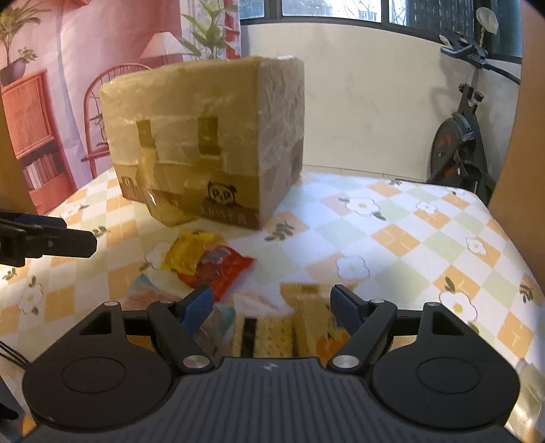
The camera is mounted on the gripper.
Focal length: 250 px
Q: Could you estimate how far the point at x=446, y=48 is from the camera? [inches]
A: Roughly 27.4 inches.
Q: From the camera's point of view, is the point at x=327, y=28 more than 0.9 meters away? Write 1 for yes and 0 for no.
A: 1
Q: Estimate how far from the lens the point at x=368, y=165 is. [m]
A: Close to 1.591 meters.
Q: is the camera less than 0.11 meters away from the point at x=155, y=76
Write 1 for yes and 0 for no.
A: 0
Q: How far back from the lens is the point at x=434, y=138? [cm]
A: Estimated at 126.1 centimeters.
